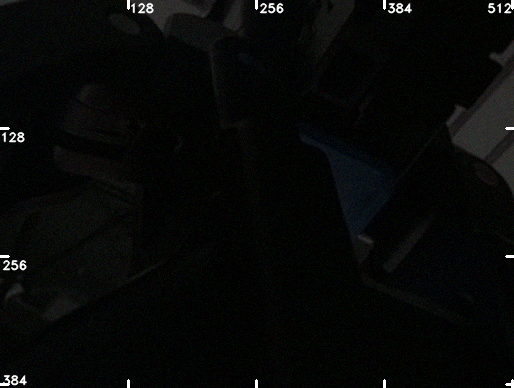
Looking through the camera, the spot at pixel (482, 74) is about 118 millimetres away.
